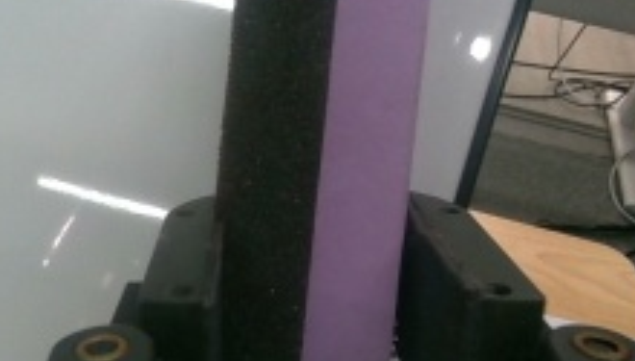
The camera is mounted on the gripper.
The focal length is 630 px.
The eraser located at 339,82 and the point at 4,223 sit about 4 inches from each other.
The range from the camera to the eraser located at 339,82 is 4 inches.
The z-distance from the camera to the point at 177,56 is 6 inches.
